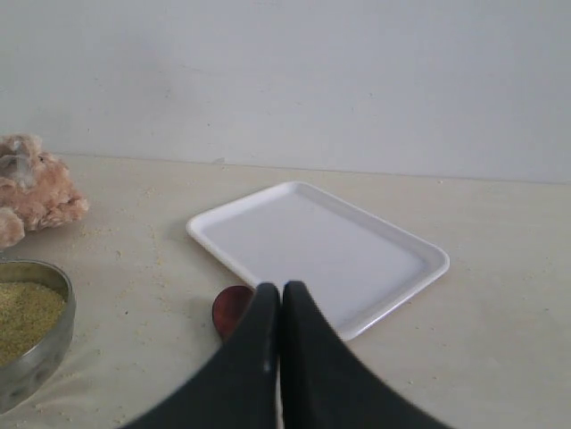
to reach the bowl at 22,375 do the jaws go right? No
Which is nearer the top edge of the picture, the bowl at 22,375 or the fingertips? The fingertips
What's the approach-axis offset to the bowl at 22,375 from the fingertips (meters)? Around 0.138 m
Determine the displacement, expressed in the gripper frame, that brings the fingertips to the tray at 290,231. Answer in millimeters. Right: 13 mm, down: 154 mm and forward: 381 mm
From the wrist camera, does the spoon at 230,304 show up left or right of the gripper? Left
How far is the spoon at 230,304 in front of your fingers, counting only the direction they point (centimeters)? Around 23.3 cm
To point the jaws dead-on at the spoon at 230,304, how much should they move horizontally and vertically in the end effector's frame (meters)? Left: 0.044 m and down: 0.155 m
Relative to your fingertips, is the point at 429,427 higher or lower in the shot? Lower
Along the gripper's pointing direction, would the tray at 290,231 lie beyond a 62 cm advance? No
